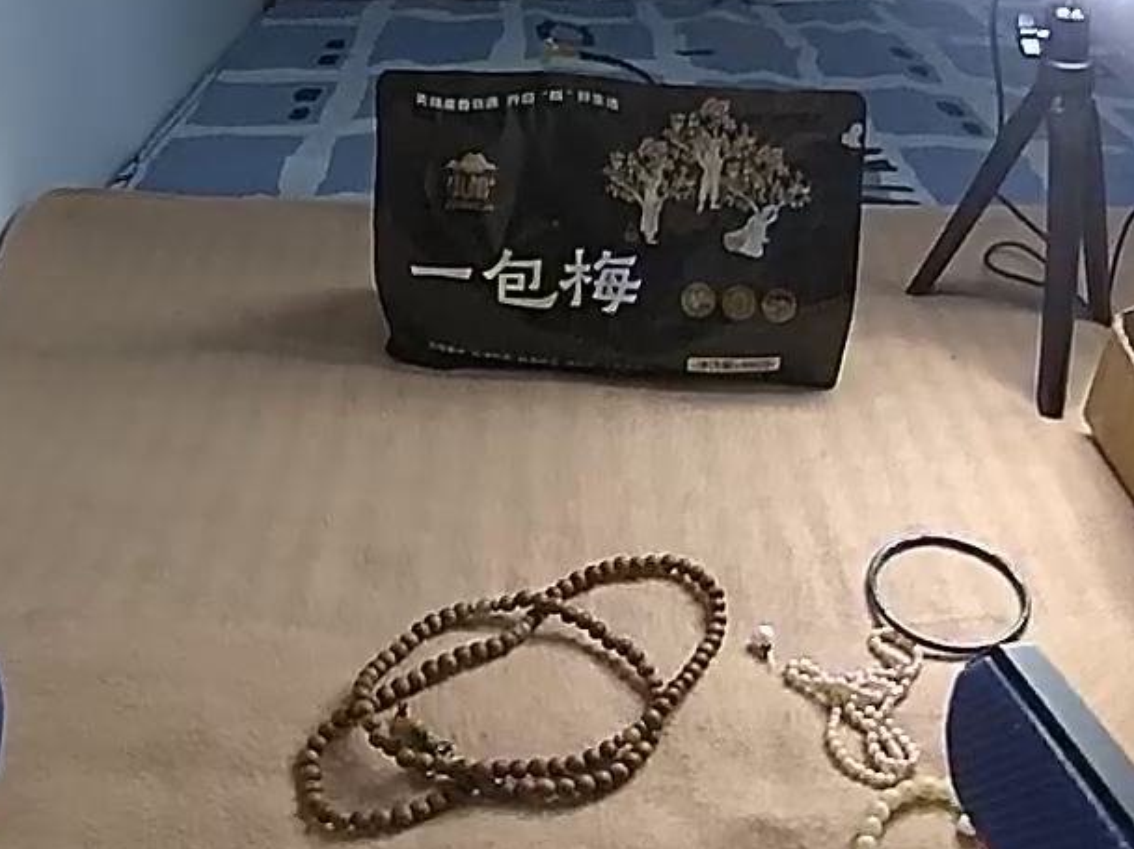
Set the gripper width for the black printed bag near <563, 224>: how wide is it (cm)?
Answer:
Approx. 14.1 cm.
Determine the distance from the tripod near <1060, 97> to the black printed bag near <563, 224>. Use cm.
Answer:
Approx. 26.6 cm.
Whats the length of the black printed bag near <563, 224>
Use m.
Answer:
Approx. 0.234 m.
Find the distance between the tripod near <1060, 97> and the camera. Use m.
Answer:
Approx. 0.520 m.
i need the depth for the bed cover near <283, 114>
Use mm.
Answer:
Approx. 950 mm.
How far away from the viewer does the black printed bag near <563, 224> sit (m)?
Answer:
Approx. 0.547 m.
